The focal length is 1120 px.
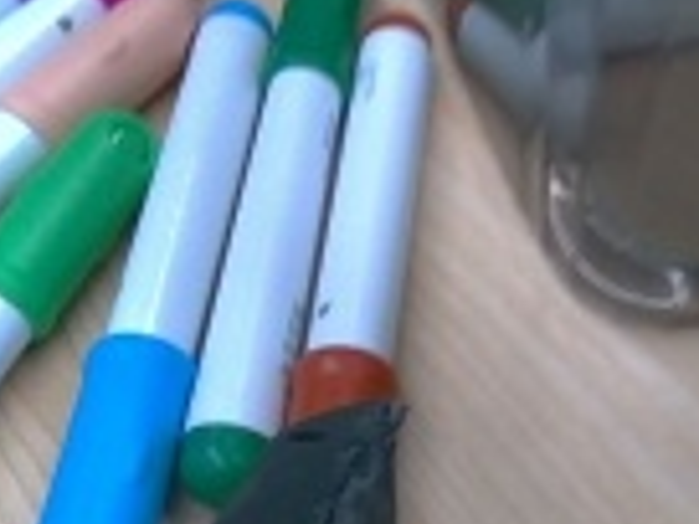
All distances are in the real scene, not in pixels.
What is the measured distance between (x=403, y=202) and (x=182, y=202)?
0.126 ft

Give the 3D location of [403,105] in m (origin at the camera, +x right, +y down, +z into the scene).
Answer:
(0.011, -0.030, 0.224)

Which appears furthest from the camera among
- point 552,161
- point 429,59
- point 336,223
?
point 429,59

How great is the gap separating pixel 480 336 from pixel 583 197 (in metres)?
0.04

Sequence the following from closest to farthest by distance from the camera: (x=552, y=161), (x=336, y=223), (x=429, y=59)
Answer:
1. (x=552, y=161)
2. (x=336, y=223)
3. (x=429, y=59)

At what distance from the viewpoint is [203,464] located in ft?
0.58

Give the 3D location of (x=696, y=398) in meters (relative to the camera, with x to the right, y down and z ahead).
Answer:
(0.061, 0.024, 0.190)

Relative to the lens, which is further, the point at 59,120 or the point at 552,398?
the point at 59,120

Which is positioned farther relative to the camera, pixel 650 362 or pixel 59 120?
pixel 59 120

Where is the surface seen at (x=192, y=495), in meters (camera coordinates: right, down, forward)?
(-0.024, 0.037, 0.179)

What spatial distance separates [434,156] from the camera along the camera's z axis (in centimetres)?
23.2

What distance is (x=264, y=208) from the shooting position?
0.21 metres

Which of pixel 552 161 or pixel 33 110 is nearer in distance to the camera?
pixel 552 161

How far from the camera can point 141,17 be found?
0.778 feet

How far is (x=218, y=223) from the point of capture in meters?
0.21

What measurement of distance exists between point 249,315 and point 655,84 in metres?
0.08

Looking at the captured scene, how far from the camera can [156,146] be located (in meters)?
0.22

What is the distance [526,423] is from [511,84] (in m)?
0.06

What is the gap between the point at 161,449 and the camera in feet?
0.58

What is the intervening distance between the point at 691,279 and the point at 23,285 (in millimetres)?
112

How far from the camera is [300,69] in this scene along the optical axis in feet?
0.75

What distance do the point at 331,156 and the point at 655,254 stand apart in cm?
6.7

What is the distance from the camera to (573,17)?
0.501 ft
